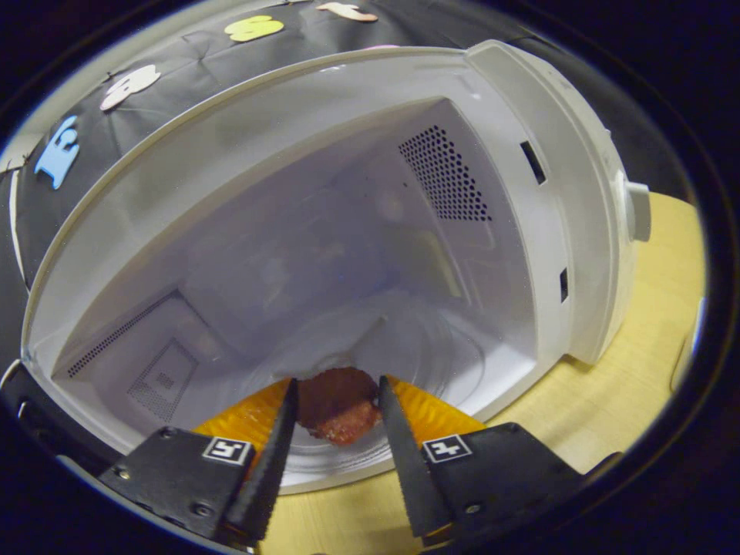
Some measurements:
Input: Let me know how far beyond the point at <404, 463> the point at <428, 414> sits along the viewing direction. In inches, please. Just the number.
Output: 1.0
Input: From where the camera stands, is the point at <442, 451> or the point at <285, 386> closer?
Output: point at <442, 451>
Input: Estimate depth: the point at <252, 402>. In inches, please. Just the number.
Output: 3.7
